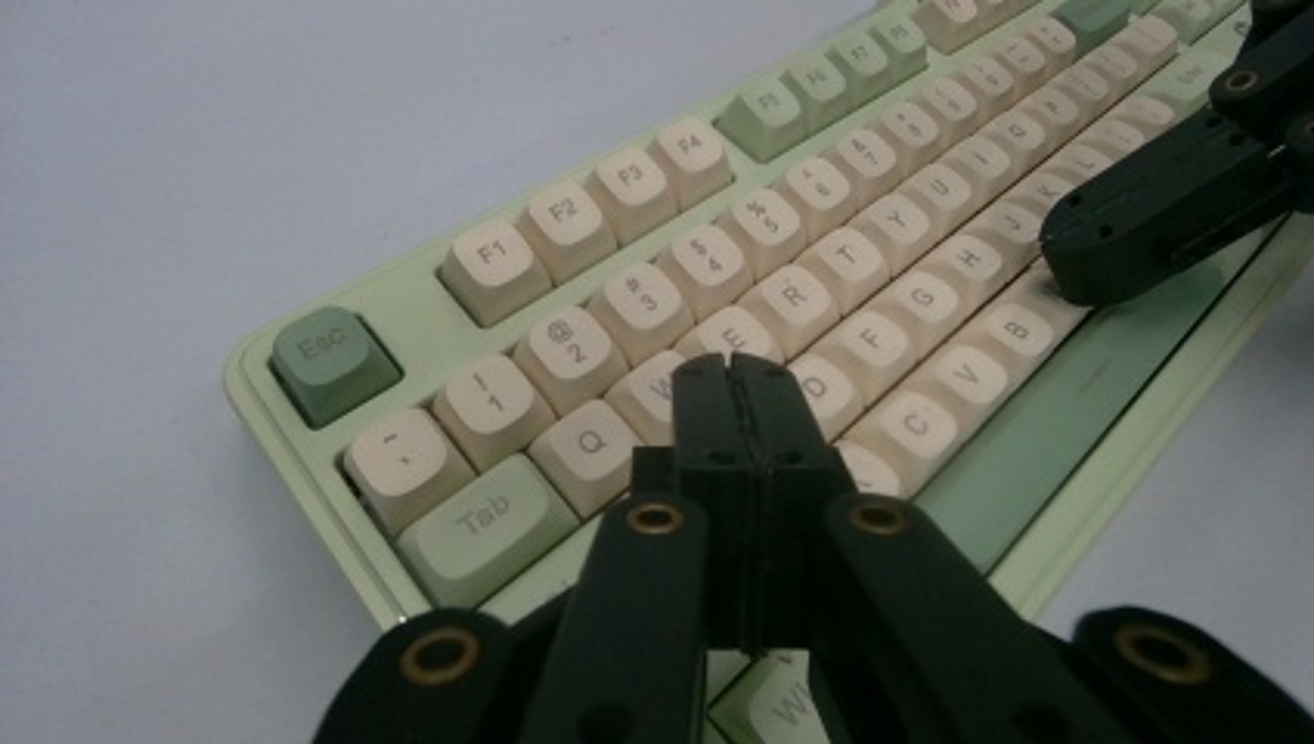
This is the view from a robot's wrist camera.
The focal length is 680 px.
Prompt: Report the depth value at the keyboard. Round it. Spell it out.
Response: Six inches

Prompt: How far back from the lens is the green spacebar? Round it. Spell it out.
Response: Five inches

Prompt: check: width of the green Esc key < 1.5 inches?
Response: Yes

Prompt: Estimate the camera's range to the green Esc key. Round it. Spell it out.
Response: Five inches

